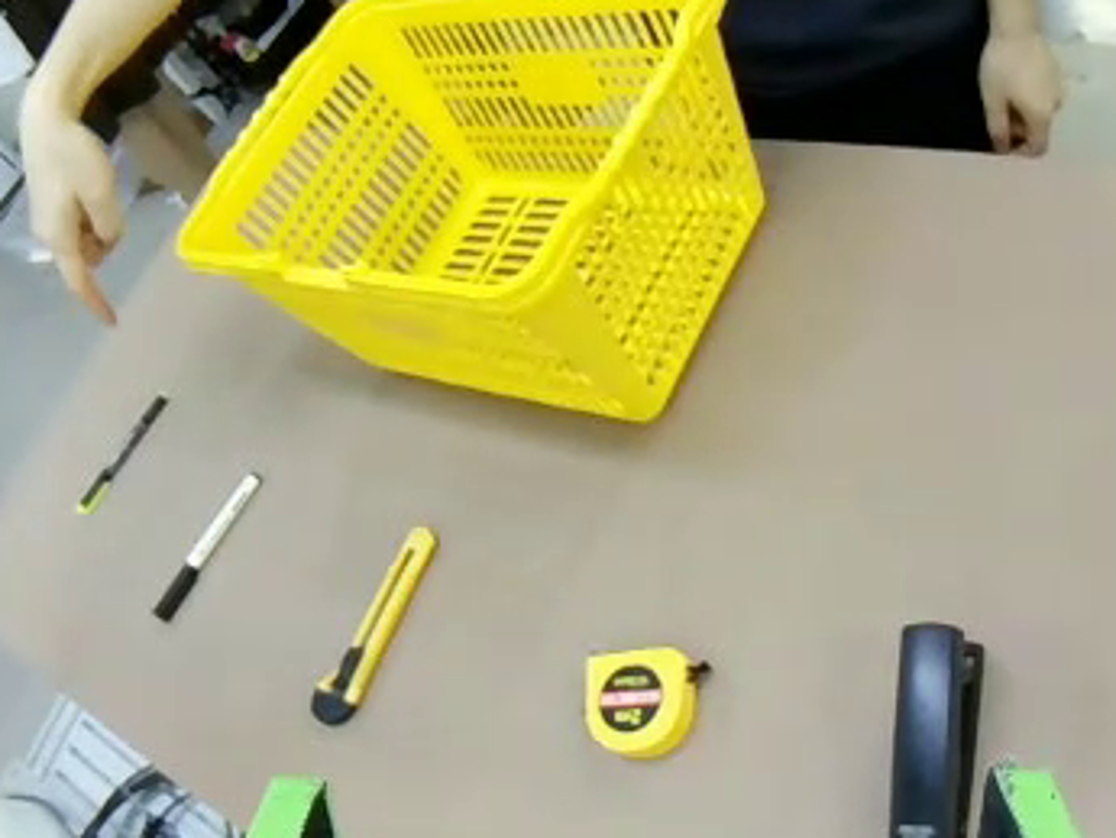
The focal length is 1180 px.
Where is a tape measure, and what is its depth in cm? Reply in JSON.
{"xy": [642, 687], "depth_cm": 62.8}
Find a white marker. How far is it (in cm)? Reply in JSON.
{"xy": [228, 516], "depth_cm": 88.7}
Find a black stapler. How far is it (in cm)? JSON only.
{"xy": [939, 661], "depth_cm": 52.3}
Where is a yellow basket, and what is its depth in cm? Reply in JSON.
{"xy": [499, 186], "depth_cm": 93.0}
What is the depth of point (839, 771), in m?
0.575
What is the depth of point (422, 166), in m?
0.906
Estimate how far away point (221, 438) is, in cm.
94.8
